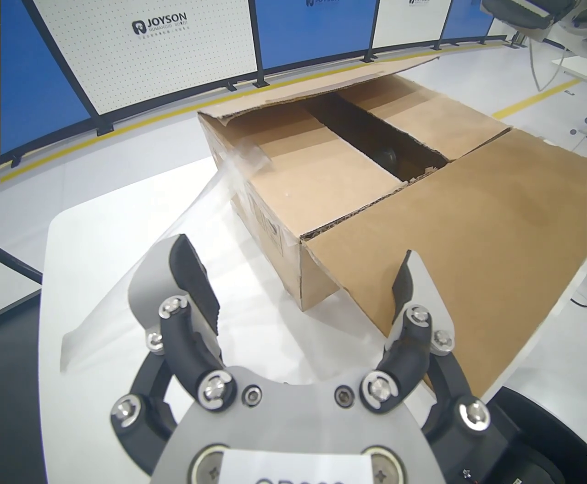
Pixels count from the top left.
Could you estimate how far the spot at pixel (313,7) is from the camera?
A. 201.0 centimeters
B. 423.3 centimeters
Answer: A
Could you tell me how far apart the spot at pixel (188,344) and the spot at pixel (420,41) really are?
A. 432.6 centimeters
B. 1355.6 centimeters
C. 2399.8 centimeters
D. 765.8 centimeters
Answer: A
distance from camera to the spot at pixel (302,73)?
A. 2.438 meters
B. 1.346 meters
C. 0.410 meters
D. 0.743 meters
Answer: A
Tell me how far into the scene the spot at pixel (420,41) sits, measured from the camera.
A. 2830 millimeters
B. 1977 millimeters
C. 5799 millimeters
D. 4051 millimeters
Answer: A
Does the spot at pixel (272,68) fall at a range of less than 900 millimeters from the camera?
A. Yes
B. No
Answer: B
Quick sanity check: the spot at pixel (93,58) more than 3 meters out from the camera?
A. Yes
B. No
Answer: B
